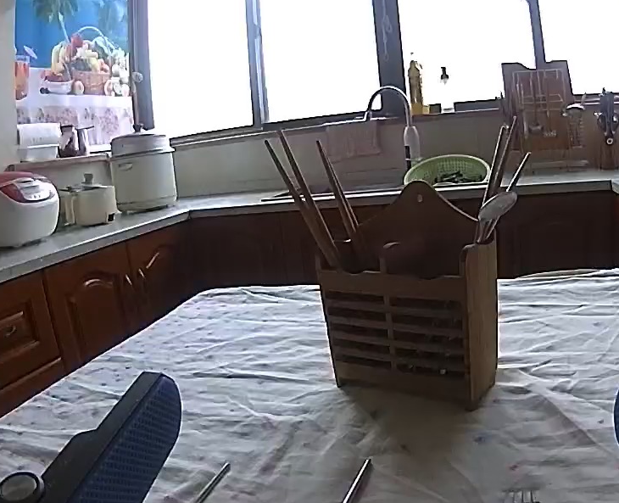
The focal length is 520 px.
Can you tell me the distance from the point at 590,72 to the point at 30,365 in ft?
7.70

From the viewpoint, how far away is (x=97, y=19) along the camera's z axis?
7.549 feet

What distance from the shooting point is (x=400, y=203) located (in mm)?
486

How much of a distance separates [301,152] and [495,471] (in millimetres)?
2063

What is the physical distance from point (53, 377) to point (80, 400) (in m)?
0.87

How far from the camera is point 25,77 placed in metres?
1.90

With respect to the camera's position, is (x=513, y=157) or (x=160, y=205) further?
(x=160, y=205)

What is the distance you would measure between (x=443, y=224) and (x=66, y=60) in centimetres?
227.1

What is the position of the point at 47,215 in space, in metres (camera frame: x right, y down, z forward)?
(-0.797, -0.096, 1.433)

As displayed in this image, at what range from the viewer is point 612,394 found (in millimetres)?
377

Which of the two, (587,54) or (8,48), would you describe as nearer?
(8,48)

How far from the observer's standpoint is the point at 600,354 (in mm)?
449

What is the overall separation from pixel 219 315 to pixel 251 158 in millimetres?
1733

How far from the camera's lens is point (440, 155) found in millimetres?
2054

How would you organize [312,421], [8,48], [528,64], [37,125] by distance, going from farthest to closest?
[528,64] > [37,125] > [8,48] > [312,421]

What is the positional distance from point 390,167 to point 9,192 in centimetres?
146.1

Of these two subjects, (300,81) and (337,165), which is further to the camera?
(300,81)

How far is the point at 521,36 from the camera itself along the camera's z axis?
203.9 centimetres

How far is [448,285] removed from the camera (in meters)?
0.40

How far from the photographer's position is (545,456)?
0.32 metres

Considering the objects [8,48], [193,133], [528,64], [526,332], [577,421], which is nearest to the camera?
[577,421]

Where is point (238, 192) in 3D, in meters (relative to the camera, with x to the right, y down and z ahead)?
(-0.337, -0.276, 2.450)

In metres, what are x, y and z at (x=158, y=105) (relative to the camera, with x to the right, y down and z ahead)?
(-0.851, -0.781, 2.717)
